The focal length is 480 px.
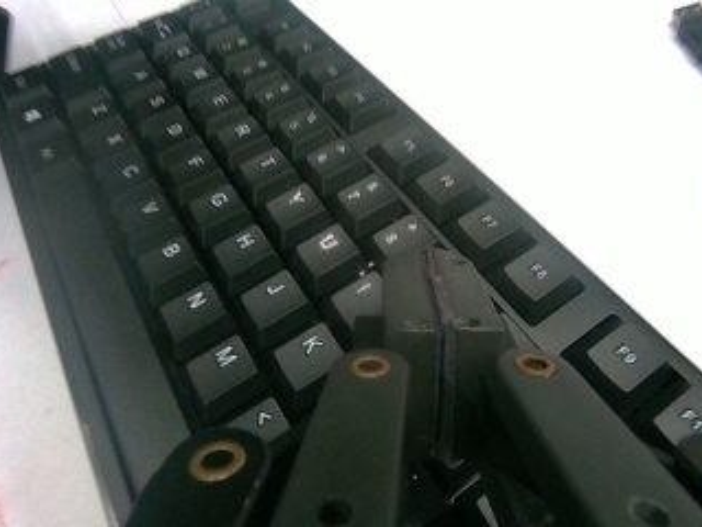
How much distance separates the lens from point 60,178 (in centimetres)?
15.9

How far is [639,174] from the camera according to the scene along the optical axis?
16.4 cm

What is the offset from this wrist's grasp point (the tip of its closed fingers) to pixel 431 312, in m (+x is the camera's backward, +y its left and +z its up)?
(0.032, 0.002, -0.002)

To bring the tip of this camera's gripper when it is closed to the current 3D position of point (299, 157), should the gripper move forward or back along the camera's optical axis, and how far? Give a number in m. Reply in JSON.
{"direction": "forward", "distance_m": 0.044}

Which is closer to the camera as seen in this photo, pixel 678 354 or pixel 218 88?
pixel 678 354

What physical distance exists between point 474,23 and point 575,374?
20.2cm

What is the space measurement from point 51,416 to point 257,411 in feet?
0.215

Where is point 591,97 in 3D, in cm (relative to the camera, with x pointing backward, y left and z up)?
(-18.7, -9.8, 6.7)

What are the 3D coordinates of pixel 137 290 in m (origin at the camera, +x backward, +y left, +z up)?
(-0.135, 0.059, -0.008)

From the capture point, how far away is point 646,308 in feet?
0.446

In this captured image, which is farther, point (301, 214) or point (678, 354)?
point (301, 214)

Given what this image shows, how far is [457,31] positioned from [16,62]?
8.01 inches

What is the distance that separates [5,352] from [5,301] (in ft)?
0.061

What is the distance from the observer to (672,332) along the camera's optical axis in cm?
13.1

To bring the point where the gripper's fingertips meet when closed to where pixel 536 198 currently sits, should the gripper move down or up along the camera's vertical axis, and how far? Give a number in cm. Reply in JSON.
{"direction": "up", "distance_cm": 2.9}

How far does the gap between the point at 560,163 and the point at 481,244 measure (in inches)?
2.67

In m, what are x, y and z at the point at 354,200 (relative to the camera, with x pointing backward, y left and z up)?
(-0.138, -0.001, 0.018)

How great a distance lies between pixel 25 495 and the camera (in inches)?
4.85

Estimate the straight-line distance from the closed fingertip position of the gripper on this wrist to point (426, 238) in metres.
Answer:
0.023

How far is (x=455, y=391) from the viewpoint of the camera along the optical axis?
7.6cm

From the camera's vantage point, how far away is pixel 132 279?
137 mm

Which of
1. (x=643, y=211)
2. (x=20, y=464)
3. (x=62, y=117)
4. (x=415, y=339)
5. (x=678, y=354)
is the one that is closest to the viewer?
(x=415, y=339)

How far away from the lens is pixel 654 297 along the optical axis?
0.138 meters

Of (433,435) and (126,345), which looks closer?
(433,435)

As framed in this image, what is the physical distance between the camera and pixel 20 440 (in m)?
0.131

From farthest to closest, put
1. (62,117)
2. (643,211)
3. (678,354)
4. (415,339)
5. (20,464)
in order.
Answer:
(62,117) > (643,211) > (20,464) > (678,354) > (415,339)

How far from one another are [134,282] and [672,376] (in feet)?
0.456
